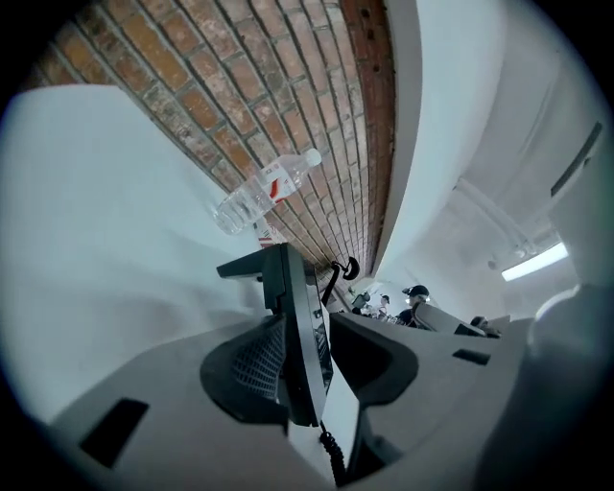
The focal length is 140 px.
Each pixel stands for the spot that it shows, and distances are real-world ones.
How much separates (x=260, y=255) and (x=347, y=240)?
3.247 ft

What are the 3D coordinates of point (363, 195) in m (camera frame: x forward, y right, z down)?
(0.752, 0.303, -0.274)

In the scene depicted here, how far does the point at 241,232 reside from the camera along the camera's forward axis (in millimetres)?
326

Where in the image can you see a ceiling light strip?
[537, 261]

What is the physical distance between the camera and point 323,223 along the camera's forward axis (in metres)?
0.763

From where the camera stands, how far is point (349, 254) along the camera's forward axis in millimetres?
1326

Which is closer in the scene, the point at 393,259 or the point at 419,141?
the point at 419,141

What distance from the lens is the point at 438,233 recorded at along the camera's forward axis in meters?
2.549

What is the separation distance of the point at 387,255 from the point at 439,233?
82.34 inches

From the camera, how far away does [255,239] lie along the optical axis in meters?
0.383

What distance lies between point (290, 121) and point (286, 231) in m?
0.431

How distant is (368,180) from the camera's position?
68.5 cm

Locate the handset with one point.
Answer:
(299, 355)

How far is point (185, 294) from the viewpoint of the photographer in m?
0.109

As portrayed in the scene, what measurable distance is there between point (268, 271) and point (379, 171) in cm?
78.4

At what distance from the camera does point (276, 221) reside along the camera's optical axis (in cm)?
57.4

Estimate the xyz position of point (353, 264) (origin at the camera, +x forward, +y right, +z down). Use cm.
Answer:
(104.0, 33.4, 14.6)

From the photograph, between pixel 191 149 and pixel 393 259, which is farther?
pixel 393 259
